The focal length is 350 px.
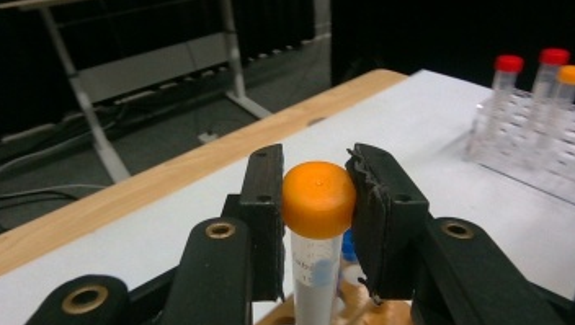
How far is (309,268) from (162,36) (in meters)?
2.079

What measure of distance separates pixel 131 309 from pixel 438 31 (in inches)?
50.22

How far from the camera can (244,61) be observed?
7.828 ft

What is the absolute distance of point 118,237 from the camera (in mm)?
364

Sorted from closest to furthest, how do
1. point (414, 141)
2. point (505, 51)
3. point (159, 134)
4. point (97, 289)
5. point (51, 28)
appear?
point (97, 289), point (414, 141), point (505, 51), point (51, 28), point (159, 134)

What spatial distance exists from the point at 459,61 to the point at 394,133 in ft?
2.560

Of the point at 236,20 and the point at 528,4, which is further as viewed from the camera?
the point at 236,20

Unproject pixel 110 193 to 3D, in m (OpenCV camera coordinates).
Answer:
(-0.230, 0.040, 0.455)

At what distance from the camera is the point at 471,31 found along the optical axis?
1.043 meters

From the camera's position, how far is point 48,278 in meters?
0.327

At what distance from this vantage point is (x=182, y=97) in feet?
6.870

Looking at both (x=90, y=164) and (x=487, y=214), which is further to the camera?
(x=90, y=164)

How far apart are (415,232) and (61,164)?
6.144 feet

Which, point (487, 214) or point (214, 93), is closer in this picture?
point (487, 214)

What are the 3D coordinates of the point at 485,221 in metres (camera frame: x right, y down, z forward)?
(0.197, 0.058, 0.352)

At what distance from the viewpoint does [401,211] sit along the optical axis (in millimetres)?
73

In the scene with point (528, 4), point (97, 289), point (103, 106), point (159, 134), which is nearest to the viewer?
point (97, 289)

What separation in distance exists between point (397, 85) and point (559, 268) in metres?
0.387

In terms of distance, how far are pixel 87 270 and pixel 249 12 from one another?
86.17 inches

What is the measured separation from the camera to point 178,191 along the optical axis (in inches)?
16.50

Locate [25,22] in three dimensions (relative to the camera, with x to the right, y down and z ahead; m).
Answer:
(-1.241, -0.665, 1.646)

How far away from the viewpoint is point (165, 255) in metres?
0.342

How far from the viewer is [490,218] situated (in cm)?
35.4
